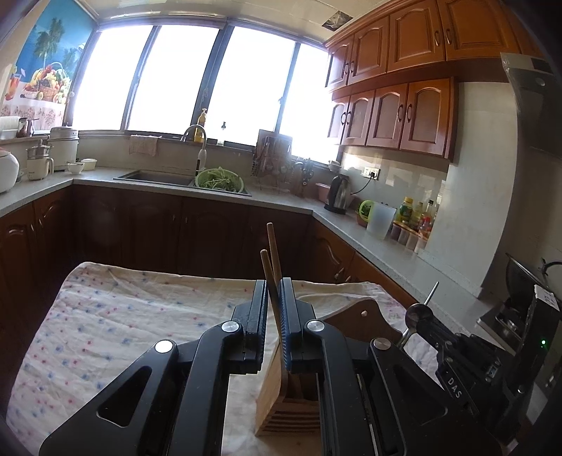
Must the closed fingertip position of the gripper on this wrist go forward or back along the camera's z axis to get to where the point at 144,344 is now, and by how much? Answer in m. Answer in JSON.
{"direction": "forward", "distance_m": 0.121}

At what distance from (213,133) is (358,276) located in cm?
143.1

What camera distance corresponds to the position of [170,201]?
1025mm

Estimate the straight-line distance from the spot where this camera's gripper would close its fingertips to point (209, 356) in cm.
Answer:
7.3

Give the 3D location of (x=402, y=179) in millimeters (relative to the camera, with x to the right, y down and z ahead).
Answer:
(871, -339, 1209)

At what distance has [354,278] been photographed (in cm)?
80.4

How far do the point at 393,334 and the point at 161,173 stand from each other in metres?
1.59

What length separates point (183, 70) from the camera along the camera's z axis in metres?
1.36

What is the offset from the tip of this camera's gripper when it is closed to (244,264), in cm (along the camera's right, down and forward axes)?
(-14.8, 16.5, 112.5)

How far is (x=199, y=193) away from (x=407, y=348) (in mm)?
1058

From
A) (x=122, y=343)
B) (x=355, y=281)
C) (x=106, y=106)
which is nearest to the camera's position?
(x=122, y=343)

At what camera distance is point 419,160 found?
0.95m

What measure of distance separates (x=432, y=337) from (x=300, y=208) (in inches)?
42.86

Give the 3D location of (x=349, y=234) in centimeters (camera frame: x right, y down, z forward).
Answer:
(34.4, 1.7, 90.2)

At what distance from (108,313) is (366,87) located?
1.65 m

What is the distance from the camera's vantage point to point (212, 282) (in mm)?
422

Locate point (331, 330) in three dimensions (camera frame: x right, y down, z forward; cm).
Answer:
(2.3, 3.8, 7.4)

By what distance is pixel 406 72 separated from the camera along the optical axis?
0.71m

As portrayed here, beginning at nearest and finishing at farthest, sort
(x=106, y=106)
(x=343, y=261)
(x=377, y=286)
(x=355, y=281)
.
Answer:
1. (x=377, y=286)
2. (x=355, y=281)
3. (x=343, y=261)
4. (x=106, y=106)

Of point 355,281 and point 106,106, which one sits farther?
point 106,106

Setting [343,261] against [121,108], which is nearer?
[343,261]

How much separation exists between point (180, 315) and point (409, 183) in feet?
4.58

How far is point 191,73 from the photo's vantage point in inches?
54.61

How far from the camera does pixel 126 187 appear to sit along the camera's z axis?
0.93m

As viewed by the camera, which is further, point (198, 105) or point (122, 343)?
point (198, 105)

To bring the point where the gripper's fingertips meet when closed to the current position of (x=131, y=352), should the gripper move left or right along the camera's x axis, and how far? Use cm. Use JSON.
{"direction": "left", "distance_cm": 20.1}

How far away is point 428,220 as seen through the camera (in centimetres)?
91.9
